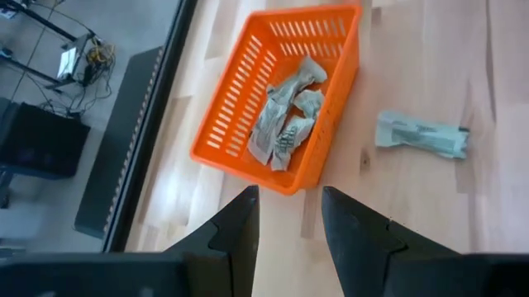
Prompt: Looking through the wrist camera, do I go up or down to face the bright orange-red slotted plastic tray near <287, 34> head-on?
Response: up

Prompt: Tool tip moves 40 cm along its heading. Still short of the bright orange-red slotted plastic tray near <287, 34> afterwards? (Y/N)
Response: N

